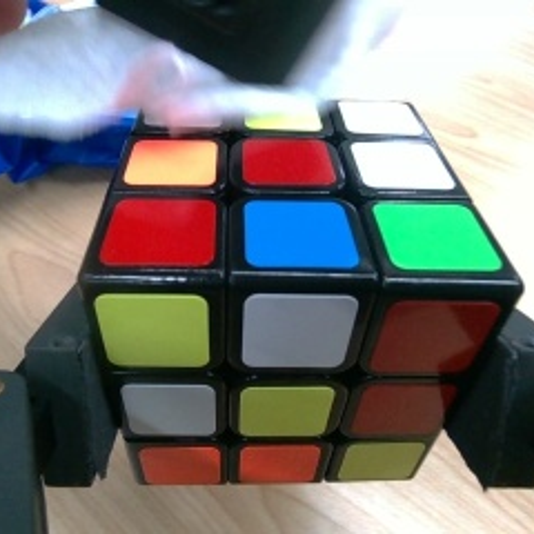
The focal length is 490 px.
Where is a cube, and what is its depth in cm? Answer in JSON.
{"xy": [297, 301], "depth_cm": 5.4}
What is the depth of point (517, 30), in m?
0.357
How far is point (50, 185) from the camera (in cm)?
21.5
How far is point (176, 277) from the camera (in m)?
0.053
